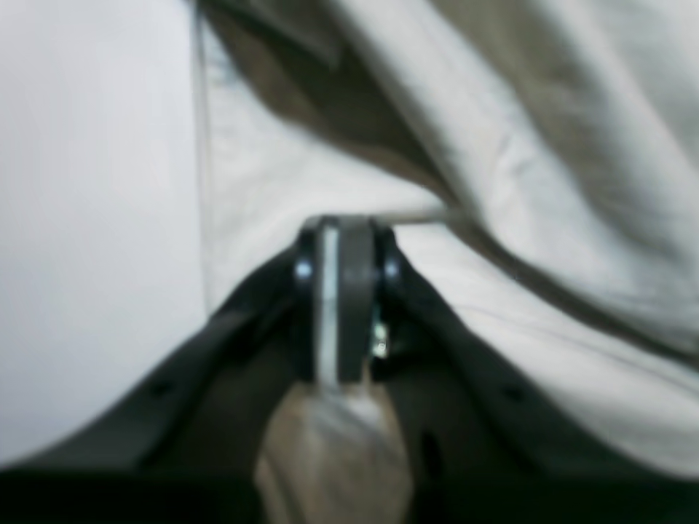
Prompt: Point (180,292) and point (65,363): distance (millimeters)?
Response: 40 millimetres

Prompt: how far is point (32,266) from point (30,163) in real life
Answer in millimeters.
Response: 28 millimetres

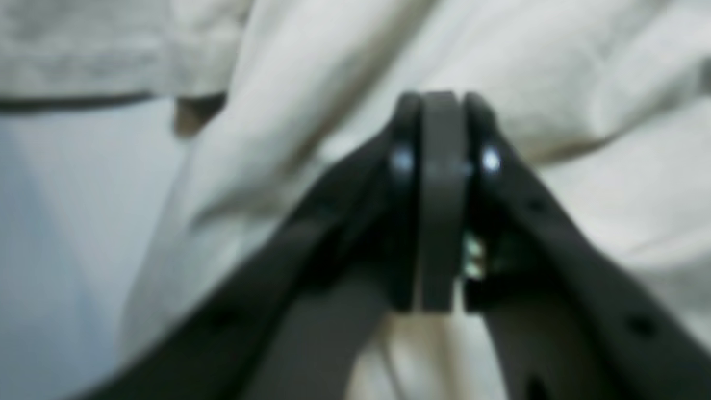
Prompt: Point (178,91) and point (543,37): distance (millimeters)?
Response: 106 millimetres

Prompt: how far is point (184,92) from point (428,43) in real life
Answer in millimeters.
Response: 73 millimetres

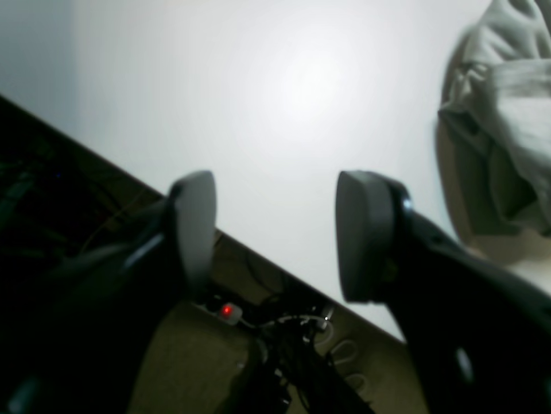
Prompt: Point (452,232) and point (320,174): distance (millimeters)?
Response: 95 millimetres

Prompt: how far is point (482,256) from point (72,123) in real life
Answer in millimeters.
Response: 263 millimetres

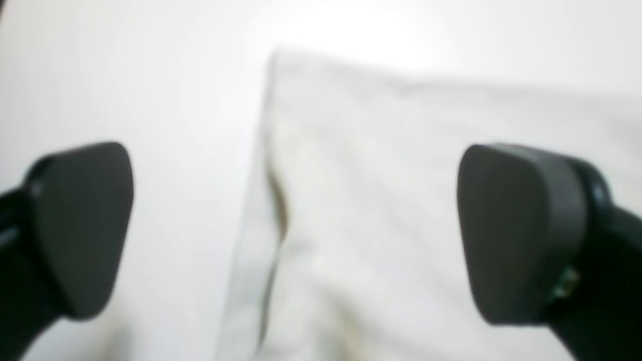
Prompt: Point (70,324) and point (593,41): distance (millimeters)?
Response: 331 millimetres

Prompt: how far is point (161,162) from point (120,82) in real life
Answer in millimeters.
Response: 54 millimetres

